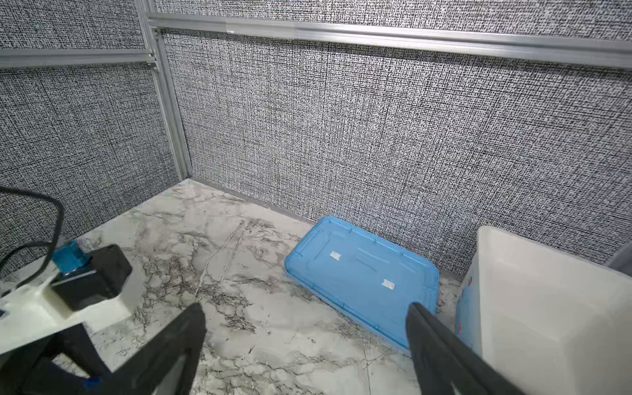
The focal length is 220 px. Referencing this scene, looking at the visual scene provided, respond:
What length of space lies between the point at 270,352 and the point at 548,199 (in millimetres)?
610

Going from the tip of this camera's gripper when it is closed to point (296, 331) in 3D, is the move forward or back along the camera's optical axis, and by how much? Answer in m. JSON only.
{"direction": "forward", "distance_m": 0.335}

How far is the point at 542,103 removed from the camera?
15.34 inches

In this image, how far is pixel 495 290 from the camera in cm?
47.3

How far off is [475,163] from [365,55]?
31.9cm

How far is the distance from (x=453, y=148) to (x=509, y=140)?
3.56 inches

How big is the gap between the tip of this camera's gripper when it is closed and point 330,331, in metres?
0.403

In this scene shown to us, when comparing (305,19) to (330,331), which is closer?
(330,331)

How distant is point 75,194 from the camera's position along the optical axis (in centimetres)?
61.6

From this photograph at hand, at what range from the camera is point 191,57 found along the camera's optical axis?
0.665m

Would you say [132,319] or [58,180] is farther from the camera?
[58,180]

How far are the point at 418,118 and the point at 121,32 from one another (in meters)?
0.810

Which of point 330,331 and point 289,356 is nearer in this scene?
point 289,356

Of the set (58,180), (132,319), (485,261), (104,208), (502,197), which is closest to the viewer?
(485,261)

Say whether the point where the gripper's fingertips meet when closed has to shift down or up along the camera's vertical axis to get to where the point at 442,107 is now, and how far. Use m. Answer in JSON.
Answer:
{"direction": "up", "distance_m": 0.208}

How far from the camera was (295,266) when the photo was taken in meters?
0.545

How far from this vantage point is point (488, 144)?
44.9cm

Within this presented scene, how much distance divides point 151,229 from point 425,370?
722 mm

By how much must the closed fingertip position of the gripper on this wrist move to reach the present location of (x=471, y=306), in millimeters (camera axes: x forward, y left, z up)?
(277, -278, -135)

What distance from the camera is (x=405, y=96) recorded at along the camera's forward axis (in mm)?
476

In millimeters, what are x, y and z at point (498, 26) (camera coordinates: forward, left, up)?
(371, -323, 256)

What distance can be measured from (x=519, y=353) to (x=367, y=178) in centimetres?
44.0

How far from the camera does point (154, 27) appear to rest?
2.124ft

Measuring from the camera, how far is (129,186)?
737mm

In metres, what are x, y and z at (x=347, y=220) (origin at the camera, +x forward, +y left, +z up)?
(0.678, -0.124, -0.088)

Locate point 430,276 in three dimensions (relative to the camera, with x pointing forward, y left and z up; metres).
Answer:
(0.541, -0.304, -0.199)

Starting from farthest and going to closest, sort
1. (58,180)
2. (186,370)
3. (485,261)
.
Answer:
(58,180) > (485,261) > (186,370)
